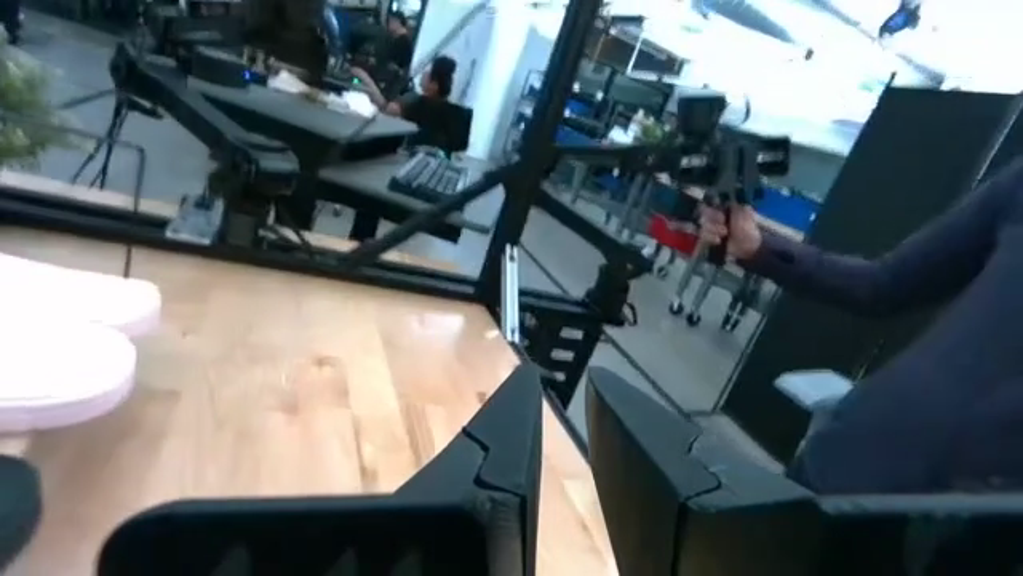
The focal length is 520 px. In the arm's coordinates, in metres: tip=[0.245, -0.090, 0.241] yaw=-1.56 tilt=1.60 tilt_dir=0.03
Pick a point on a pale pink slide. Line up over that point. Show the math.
Pale pink slide: pixel (72, 311)
Going straight down, the gripper lands: below the image
Offset right in the image ≈ -0.279 m
Offset up in the image ≈ 0.237 m
Image right, in the arm's axes = (cos(yaw), sin(yaw)) = (cos(-1.56), sin(-1.56)) = (0.011, -1.000)
Image up, in the arm's axes = (-sin(yaw), cos(yaw)) = (1.000, 0.011)
Move = offset right · image right + offset up · image up = -0.279 · (0.011, -1.000) + 0.237 · (1.000, 0.011) = (0.234, 0.282) m
Goal = tip + move = (0.245, -0.090) + (0.234, 0.282) = (0.479, 0.192) m
Length of the move = √(0.234² + 0.282²) = 0.366 m
Lined up before moving (within 0.02 m)? 0.366 ≥ 0.02, so no
